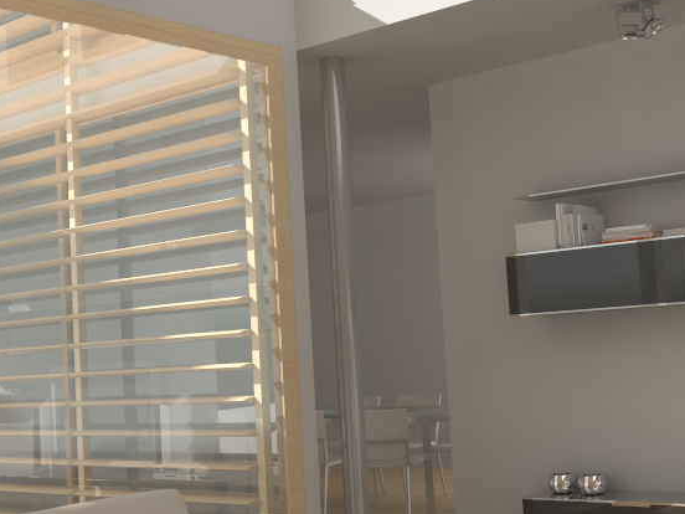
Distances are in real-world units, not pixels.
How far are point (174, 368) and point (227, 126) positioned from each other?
1.12 m

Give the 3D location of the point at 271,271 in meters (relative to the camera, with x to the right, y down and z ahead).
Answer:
(-0.32, 0.06, 5.13)

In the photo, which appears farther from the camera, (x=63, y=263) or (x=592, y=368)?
(x=592, y=368)

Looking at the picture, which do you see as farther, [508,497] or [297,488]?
[508,497]

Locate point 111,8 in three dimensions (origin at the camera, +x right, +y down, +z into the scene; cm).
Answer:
(-94, -102, 460)

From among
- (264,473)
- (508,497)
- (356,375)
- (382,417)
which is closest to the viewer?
(264,473)

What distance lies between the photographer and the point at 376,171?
9.37m

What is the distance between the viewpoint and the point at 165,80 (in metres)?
4.78

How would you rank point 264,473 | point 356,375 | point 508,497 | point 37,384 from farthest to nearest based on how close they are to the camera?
point 508,497 → point 356,375 → point 264,473 → point 37,384

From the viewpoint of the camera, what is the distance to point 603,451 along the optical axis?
214 inches

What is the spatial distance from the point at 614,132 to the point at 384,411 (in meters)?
2.82

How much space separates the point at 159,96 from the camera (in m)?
4.75

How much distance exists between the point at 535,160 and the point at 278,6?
60.8 inches

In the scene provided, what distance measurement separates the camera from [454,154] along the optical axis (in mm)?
6089

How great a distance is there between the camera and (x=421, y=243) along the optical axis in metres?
11.1

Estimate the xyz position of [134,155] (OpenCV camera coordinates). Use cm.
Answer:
(-85, -42, 462)

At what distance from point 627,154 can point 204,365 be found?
7.54 feet

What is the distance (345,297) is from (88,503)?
2210 millimetres

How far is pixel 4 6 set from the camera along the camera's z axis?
13.9 feet

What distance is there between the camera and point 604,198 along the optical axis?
544 centimetres

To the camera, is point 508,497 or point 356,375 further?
point 508,497

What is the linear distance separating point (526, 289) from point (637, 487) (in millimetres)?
1106

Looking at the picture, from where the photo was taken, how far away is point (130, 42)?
4661 millimetres
